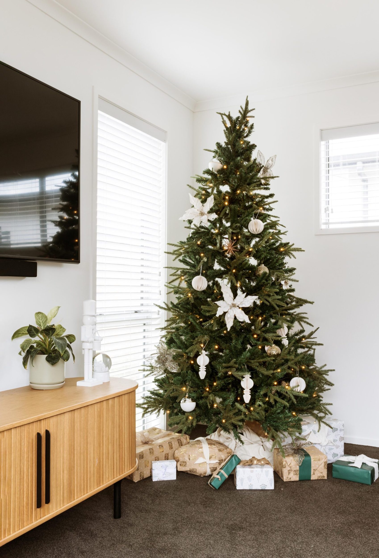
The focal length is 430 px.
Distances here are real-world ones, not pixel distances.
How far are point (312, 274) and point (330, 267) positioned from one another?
15 centimetres

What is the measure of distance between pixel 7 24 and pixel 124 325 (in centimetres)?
186

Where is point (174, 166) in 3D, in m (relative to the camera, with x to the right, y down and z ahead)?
(-0.12, -0.93, 3.56)

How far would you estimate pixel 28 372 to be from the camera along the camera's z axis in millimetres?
2197

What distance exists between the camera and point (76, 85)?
2.55 m

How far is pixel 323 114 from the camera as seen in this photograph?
133 inches

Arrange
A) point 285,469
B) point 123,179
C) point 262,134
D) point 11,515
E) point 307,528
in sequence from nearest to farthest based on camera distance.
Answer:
point 11,515 → point 307,528 → point 285,469 → point 123,179 → point 262,134

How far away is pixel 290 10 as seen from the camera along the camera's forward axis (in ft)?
8.05

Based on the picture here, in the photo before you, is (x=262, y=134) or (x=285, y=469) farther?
(x=262, y=134)

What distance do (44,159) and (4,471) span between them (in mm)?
1468

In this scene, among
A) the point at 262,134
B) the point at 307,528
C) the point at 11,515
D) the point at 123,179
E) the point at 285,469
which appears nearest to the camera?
the point at 11,515

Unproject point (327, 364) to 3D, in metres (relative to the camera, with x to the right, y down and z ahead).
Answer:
(1.07, 0.66, 3.32)

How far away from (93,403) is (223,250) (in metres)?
1.20

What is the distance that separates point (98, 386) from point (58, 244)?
77cm

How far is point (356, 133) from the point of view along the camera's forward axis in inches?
130

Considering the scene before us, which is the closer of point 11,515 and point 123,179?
point 11,515

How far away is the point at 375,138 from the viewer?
326cm

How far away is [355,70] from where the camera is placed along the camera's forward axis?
317 centimetres

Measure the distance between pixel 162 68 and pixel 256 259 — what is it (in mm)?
1660

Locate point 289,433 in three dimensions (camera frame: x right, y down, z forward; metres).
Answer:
(0.56, 0.86, 2.40)

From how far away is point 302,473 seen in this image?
2.50 m

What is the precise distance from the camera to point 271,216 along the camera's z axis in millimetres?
2672

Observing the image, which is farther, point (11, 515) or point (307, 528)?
point (307, 528)
